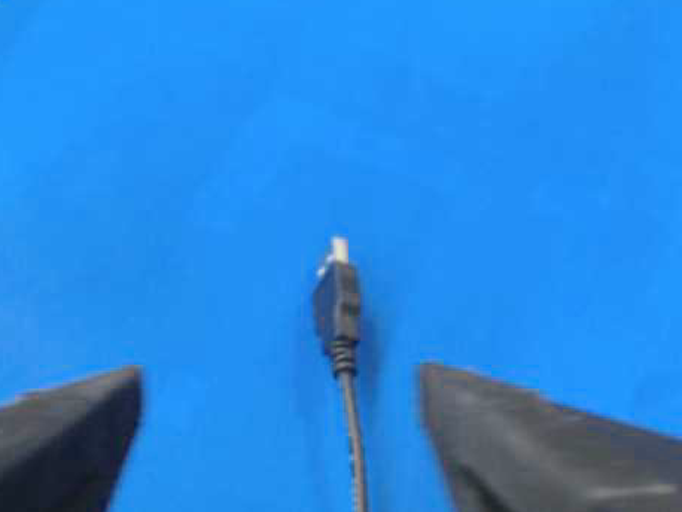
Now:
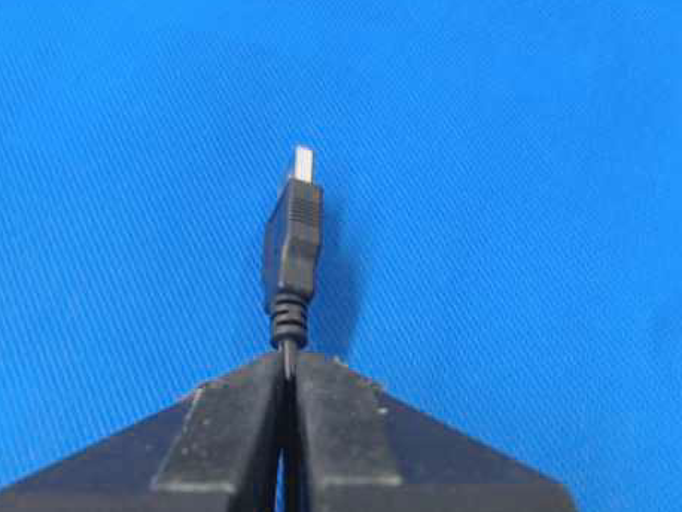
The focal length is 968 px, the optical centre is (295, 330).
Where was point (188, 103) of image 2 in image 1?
[313, 205]
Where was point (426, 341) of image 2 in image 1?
hidden
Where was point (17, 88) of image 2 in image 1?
[192, 182]
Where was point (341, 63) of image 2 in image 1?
[426, 186]
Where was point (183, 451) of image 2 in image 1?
on the gripper
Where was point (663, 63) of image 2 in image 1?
[665, 209]
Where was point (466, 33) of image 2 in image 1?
[519, 172]
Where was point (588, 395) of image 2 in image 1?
hidden
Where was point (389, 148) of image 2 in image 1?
[456, 252]
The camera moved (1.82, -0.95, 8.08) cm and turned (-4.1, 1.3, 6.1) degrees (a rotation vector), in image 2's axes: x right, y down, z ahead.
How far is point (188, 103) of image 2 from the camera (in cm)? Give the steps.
Same point in image 1: (313, 205)
Lens distortion: small
Corrected for the turn = (313, 205) rotated by (4.1, -1.3, -6.1) degrees = (274, 134)
Parallax in x = 274 - 188 = 86 px
Pixels from centre = 274 - 295 = -21 px
Depth = (focal length * move right - pixels from centre * move ahead) / parallax = (968 * 1.82 - (-21) * 8.08) / 86 = (1761.76 - (-169.68)) / 86 = 1931.44 / 86 = 22.5 cm
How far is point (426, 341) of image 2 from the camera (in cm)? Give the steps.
Same point in image 1: hidden, so can't triangulate
Depth ~ 19.2 cm
